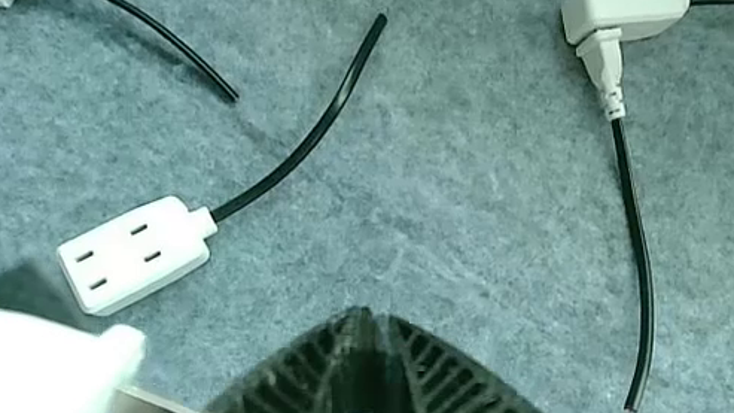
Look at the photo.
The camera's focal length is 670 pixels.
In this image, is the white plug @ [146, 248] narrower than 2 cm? nope
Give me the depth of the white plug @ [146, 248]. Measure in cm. 25.9
